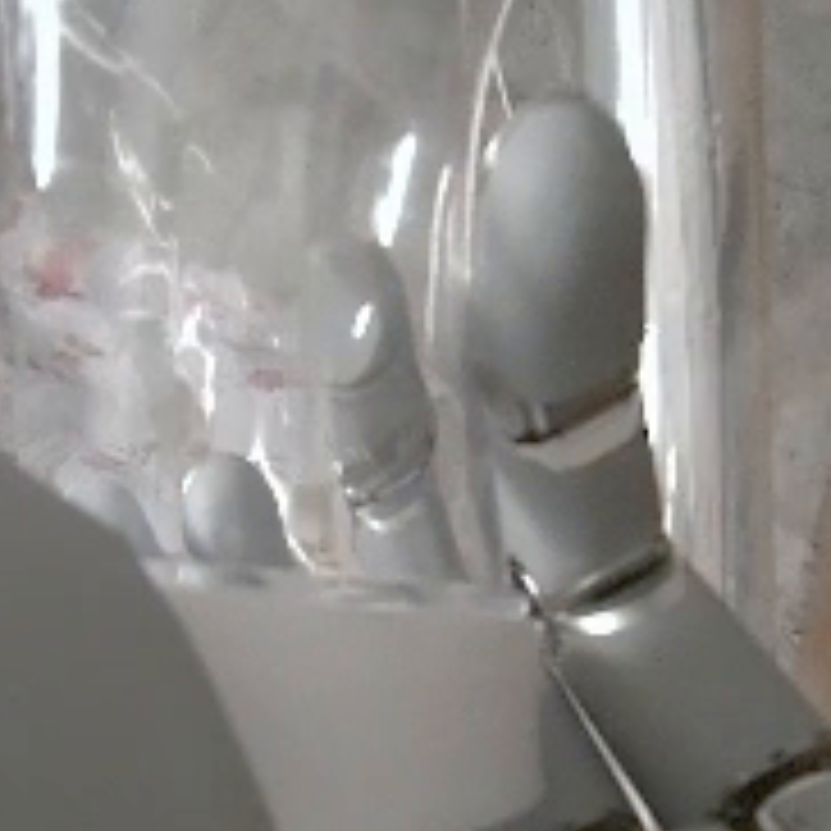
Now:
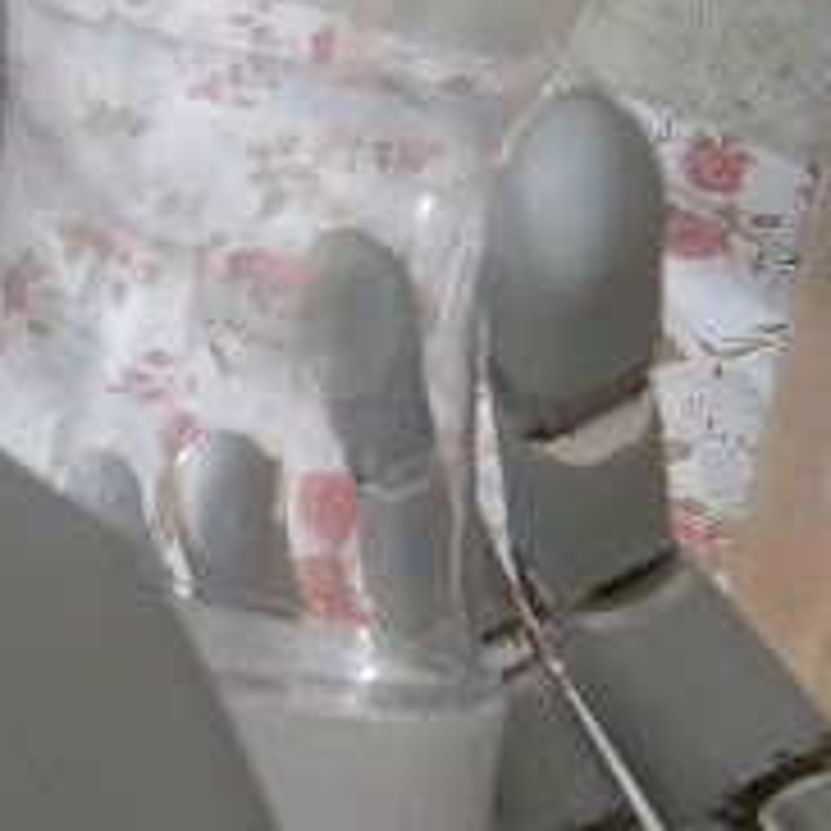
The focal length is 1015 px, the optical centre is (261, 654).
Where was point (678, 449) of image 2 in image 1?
hidden
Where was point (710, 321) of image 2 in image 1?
hidden
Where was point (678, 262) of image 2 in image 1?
hidden
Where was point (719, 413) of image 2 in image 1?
hidden
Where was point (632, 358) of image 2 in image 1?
on the gripper
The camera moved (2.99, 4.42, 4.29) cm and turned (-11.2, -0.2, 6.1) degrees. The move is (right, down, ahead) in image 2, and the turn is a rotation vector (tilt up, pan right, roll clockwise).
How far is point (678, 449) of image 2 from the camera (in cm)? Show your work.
Same point in image 1: hidden, so can't triangulate
Estimated depth ≈ 65.7 cm
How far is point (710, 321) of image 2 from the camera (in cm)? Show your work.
Same point in image 1: hidden, so can't triangulate
Estimated depth ≈ 70.2 cm
